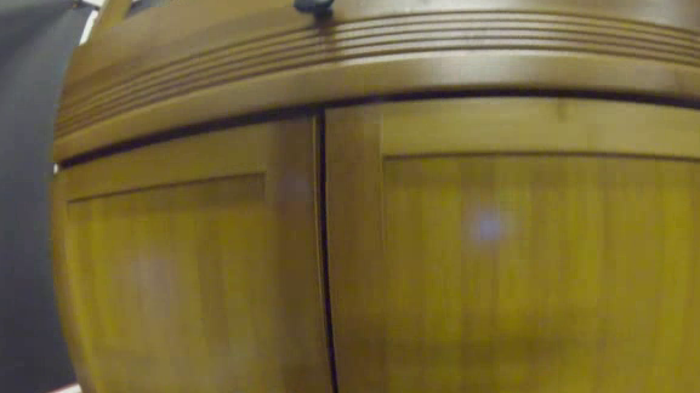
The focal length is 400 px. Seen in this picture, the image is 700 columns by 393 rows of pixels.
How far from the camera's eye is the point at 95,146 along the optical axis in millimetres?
239

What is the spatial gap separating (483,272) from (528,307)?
0.111 feet

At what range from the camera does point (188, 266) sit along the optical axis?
0.237 m

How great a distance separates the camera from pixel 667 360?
0.150 m

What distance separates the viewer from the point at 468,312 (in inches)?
7.50

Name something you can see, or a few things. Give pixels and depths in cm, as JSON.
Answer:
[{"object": "shoe cabinet", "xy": [404, 32], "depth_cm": 18.7}]

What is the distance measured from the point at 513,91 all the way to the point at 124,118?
245 mm

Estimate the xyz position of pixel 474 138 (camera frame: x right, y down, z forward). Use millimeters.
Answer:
(63, -35, 191)

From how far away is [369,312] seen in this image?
20.5 cm

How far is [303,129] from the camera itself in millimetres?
215

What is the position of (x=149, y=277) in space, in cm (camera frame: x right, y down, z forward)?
(-14.5, 5.8, 24.5)

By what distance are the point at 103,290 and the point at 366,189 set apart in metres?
0.225

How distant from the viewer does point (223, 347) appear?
229 millimetres

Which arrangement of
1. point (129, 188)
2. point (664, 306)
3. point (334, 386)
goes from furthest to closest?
point (129, 188)
point (334, 386)
point (664, 306)

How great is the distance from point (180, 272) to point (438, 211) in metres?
0.173

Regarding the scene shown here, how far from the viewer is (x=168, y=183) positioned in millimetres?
240

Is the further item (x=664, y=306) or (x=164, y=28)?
(x=164, y=28)

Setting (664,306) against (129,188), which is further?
(129,188)
